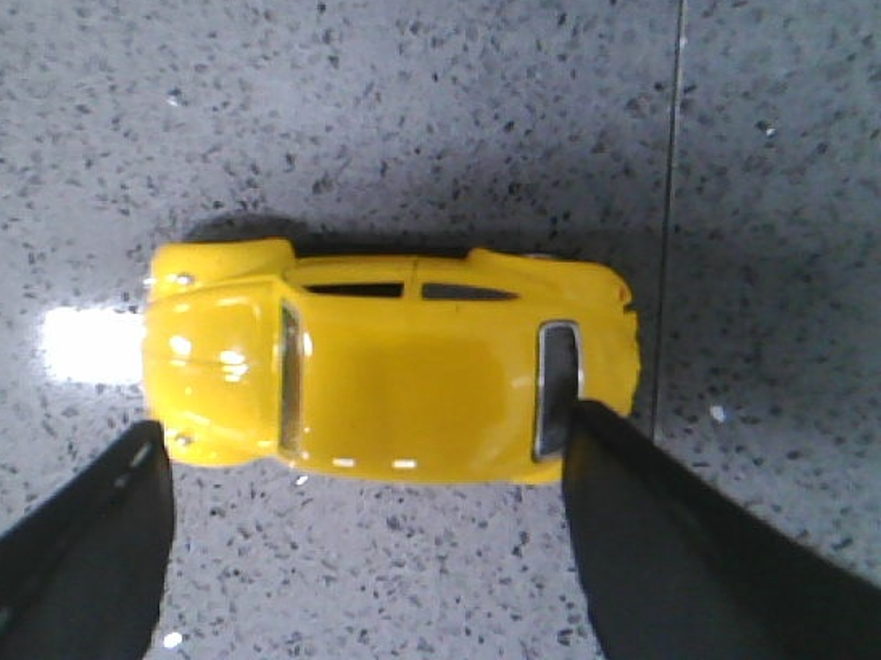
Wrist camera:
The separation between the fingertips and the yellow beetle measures 0.036 meters.
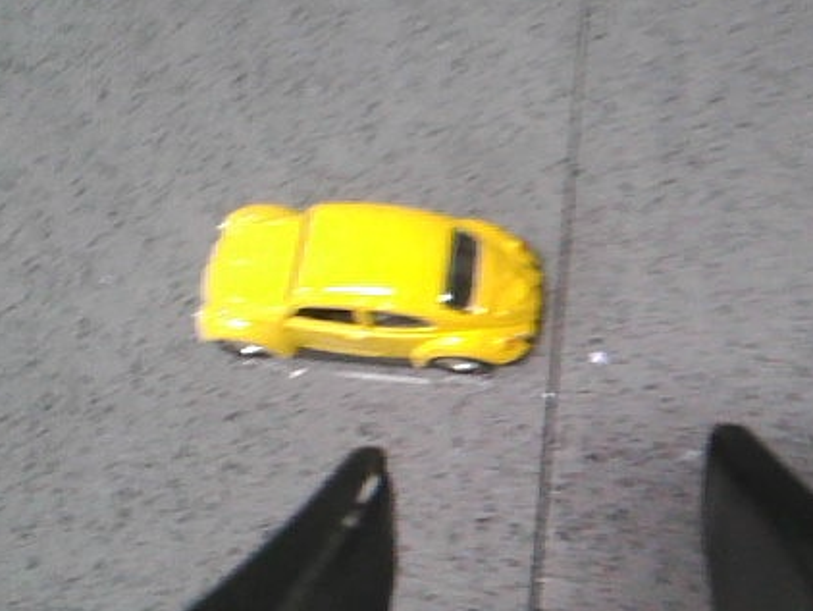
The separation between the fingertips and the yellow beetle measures 0.167 meters.
